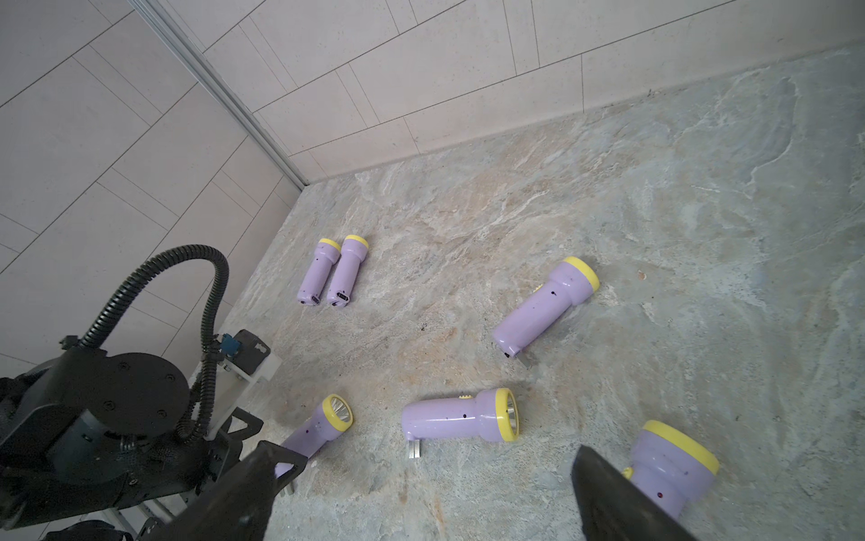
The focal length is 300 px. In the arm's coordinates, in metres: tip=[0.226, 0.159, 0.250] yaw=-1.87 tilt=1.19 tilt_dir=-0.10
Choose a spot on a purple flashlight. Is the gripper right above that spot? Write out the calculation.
Purple flashlight: pixel (674, 466)
Where the gripper would land: (546, 518)
Offset right in the picture ≈ 0.100 m
Offset up in the picture ≈ 0.023 m
Picture right, in the arm's axes = (cos(yaw), sin(yaw)) = (cos(-1.87), sin(-1.87)) = (-0.295, -0.956)
Picture up, in the arm's axes = (-sin(yaw), cos(yaw)) = (0.956, -0.295)
Move = offset right × picture right + offset up × picture up = 0.100 × (-0.295, -0.956) + 0.023 × (0.956, -0.295) = (-0.008, -0.102) m
Target = tip + move = (0.226, 0.159) + (-0.008, -0.102) = (0.218, 0.057) m
Length of the move = √((-0.008)² + (-0.102)²) = 0.102 m
Lined up (within 0.02 m)? 0.102 ≥ 0.02, so no
